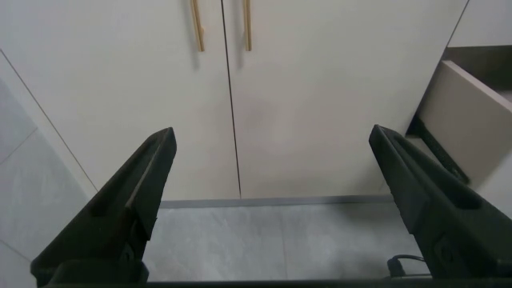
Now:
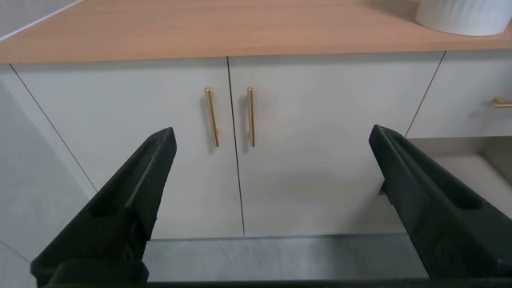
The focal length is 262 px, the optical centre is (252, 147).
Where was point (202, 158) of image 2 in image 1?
[184, 77]
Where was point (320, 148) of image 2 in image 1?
[335, 61]
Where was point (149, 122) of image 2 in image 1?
[112, 13]
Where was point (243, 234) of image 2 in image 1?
[239, 196]
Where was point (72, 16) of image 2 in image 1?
out of view
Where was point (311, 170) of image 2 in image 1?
[323, 97]
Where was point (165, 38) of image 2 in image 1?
out of view
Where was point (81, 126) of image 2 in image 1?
[23, 21]
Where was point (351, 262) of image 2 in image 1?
[366, 232]
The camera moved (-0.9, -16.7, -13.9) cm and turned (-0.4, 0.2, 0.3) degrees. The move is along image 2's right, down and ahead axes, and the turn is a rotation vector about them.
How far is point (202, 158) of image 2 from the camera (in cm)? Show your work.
In image 1: (184, 77)
Lens distortion: small
Corrected for the turn = (184, 77) rotated by (0.4, -0.2, -0.3) degrees = (183, 75)
Parallax in y = 75 − 158 = -83 px
Pixels from centre = 75 − 147 = -72 px
Depth = (focal length × move down − pixels from centre × move ahead) ÷ parallax = (262 × (-16.7) − (-72) × (-13.9)) ÷ (-83) = (-4375.4 − 1000.8) ÷ (-83) = -5376.2 ÷ (-83) = 64.8 cm
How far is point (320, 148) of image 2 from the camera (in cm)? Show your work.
In image 1: (335, 61)
Lens distortion: small
Corrected for the turn = (335, 61) rotated by (0.4, -0.2, -0.3) degrees = (334, 59)
Parallax in y = 59 − 148 = -89 px
Pixels from centre = 59 − 147 = -88 px
Depth = (focal length × move down − pixels from centre × move ahead) ÷ parallax = (262 × (-16.7) − (-88) × (-13.9)) ÷ (-89) = (-4375.4 − 1223.2) ÷ (-89) = -5598.6 ÷ (-89) = 62.9 cm
